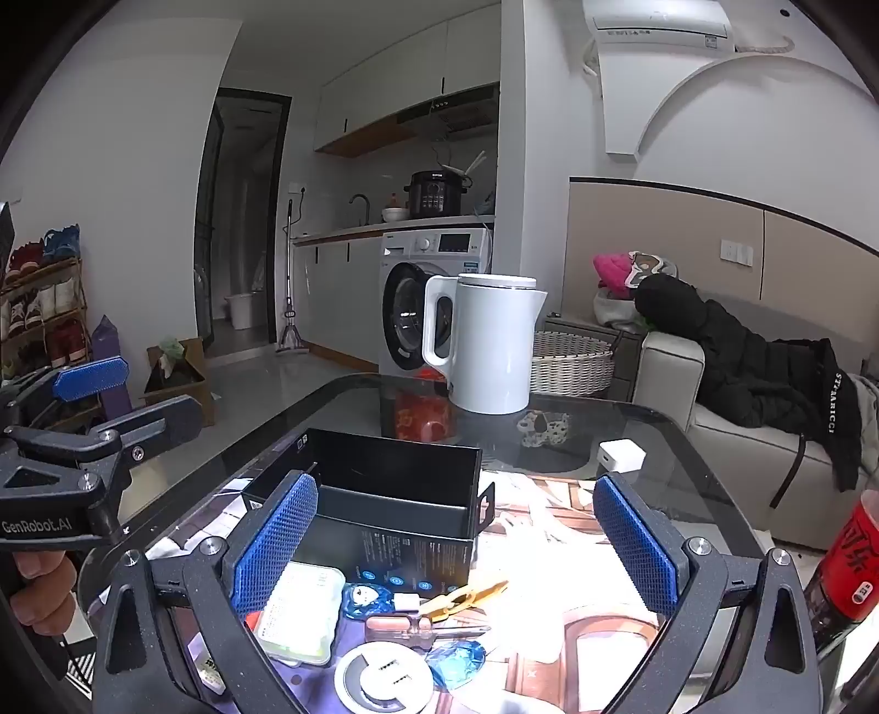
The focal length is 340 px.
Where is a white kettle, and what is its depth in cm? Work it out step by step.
Position in the image: (487, 368)
Endpoints: (477, 412), (487, 274)
Span in pixels = √((487 - 477)² + (412 - 274)²) = 138 px
True span ≈ 22.6 cm
Distance = focal length × true span / span in pixels = 340 × 22.6 / 138 = 55.7 cm
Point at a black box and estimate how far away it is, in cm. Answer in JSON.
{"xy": [401, 517], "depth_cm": 30.4}
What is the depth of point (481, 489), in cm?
35.9
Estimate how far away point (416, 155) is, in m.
2.00
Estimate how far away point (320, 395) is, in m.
0.61
